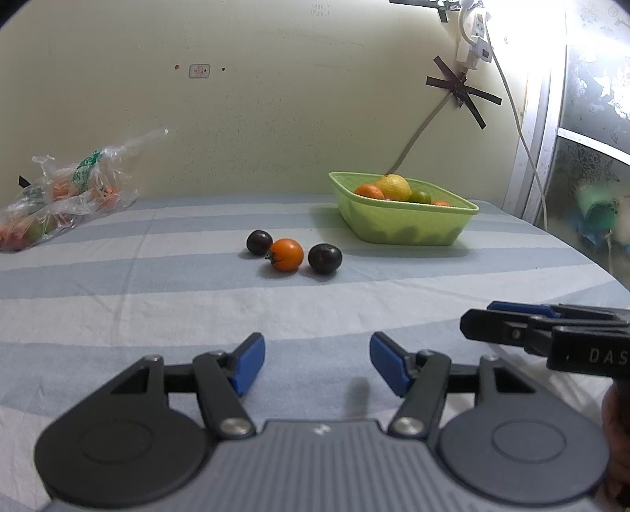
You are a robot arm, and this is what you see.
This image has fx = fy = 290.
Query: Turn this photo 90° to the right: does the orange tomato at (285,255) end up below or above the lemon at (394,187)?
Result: above
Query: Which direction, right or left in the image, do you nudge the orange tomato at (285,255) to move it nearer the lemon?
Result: right
